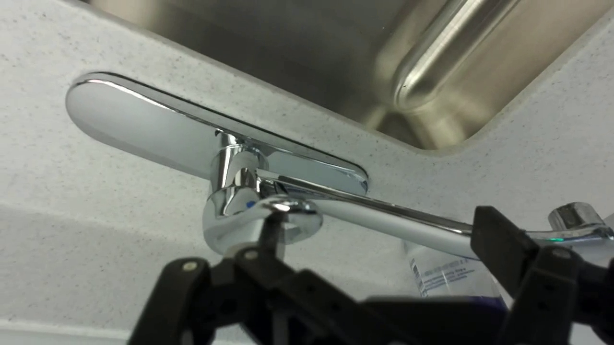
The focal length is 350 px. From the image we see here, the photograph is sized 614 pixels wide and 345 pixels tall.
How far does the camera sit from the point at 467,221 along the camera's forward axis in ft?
1.339

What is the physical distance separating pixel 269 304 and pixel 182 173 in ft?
0.782

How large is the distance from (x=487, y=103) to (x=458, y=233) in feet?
0.650

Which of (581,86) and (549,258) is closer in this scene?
(549,258)

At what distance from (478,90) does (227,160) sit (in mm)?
264

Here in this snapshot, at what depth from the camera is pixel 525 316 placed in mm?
79

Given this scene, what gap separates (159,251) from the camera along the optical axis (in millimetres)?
354

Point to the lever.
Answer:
(242, 220)

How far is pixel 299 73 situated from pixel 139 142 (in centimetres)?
21.0

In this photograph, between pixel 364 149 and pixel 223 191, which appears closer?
pixel 223 191

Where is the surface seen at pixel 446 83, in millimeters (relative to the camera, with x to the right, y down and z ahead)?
(155, -102, 396)

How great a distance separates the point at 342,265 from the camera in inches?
17.61

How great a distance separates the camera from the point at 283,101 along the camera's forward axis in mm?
270

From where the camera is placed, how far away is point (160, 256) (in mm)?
351

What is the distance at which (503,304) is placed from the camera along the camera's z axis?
0.355 metres

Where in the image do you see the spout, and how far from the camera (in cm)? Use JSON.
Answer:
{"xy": [398, 223], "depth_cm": 21.5}

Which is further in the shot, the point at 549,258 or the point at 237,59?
the point at 237,59

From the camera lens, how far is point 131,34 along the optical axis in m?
0.224

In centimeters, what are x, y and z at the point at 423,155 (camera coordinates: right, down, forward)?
(10.8, -1.7, 32.8)
